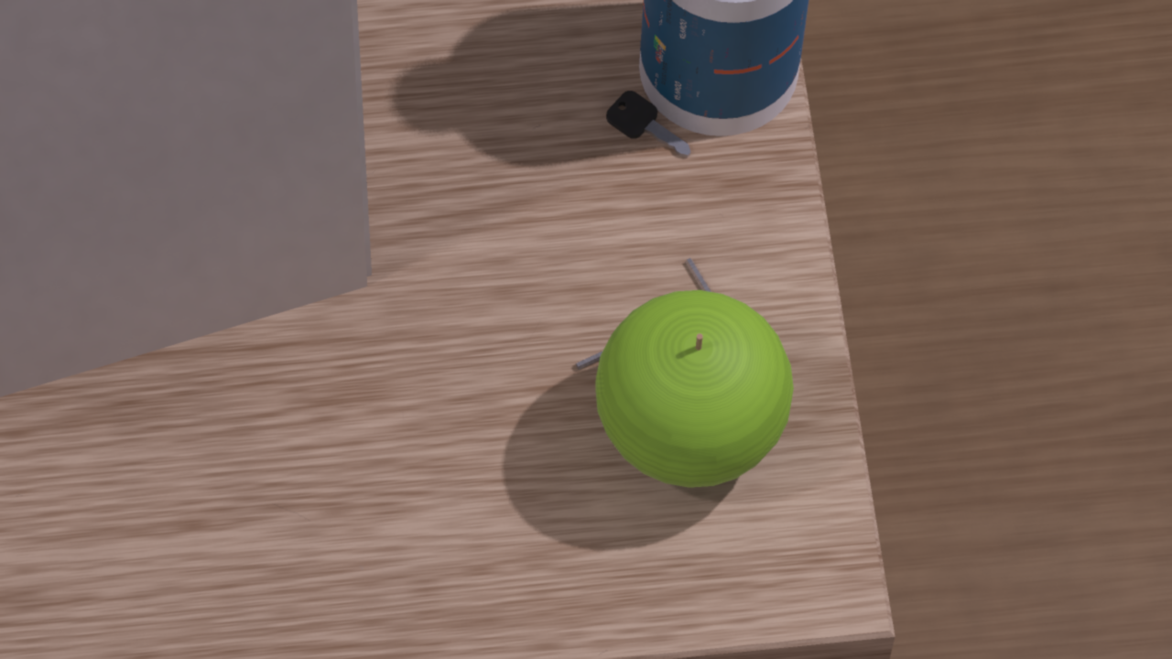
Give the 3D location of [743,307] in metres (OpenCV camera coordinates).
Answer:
(0.064, -0.009, 1.634)

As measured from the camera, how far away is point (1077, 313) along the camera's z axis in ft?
8.335

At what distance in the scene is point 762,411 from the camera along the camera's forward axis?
161.6cm

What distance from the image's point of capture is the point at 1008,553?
2465mm

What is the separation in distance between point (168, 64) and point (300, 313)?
0.227m

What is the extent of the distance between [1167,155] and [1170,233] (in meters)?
0.058

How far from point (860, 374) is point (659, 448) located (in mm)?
913

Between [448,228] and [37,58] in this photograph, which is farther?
[448,228]

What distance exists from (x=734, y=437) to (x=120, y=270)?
10.10 inches

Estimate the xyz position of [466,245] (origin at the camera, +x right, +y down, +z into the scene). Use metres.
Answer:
(-0.051, -0.036, 1.715)

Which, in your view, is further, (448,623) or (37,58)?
(448,623)

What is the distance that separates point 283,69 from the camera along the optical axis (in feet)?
5.003

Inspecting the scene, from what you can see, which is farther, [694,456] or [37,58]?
[694,456]

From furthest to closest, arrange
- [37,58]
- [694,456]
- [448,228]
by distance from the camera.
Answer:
1. [448,228]
2. [694,456]
3. [37,58]

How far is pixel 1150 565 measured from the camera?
8.081ft

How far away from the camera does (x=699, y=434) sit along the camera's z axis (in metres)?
1.609

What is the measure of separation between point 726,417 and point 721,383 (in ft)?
0.045

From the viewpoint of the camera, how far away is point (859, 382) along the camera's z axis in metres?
2.515

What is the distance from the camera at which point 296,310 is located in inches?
66.89

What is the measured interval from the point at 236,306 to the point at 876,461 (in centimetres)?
87.9

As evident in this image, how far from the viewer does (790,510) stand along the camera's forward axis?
5.454 feet

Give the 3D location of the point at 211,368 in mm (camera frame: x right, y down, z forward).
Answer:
(-158, 16, 1686)

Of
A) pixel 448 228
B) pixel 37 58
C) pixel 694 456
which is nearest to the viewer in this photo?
pixel 37 58
